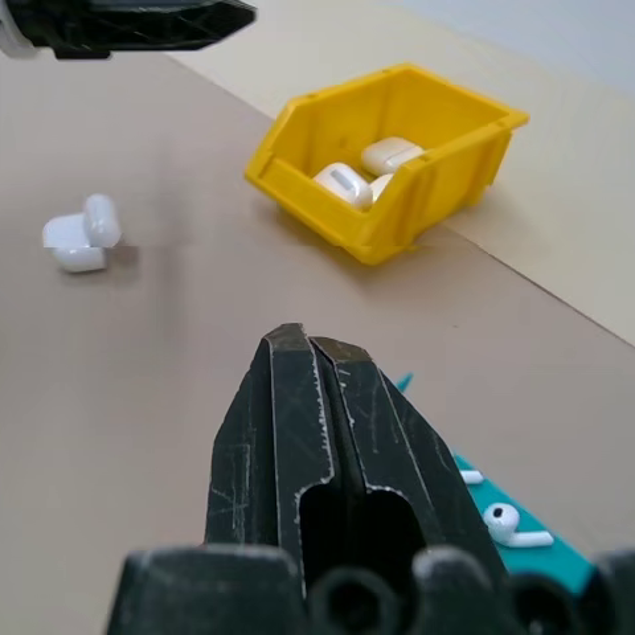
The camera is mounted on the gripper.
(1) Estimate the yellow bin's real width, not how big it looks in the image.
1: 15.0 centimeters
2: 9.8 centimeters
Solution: 1: 15.0 centimeters
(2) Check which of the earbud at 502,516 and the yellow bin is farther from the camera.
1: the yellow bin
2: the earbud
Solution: 1: the yellow bin
